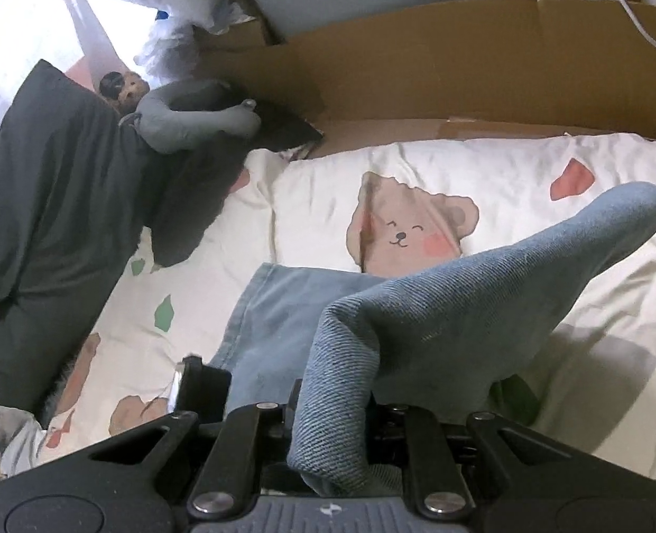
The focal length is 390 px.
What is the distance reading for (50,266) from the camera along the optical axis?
660mm

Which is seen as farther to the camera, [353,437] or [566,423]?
[566,423]

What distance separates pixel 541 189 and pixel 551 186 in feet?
0.049

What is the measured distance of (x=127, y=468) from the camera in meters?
0.059

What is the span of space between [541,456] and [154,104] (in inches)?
34.85

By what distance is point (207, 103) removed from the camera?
2.712ft

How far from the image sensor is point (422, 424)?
83 millimetres

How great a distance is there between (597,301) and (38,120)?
38.86 inches

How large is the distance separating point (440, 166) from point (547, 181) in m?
0.162

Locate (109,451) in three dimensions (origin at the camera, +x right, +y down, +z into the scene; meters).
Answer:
(-0.046, 0.037, 0.066)

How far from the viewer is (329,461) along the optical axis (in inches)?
3.12

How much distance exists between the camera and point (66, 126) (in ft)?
2.151

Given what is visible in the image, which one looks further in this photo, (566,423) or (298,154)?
(298,154)

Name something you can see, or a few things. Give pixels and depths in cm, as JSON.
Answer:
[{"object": "grey neck pillow", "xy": [188, 117], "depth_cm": 70.6}, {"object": "bear", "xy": [411, 232], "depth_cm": 49.3}, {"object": "garment", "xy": [284, 311], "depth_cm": 40.2}, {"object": "cream sheet", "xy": [627, 385], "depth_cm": 26.2}]

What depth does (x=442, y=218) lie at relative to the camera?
0.477 m

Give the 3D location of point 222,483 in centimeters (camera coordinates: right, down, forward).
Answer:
(-1.9, 3.7, 5.9)

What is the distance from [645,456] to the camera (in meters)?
0.215

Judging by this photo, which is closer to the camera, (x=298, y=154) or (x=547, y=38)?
(x=547, y=38)
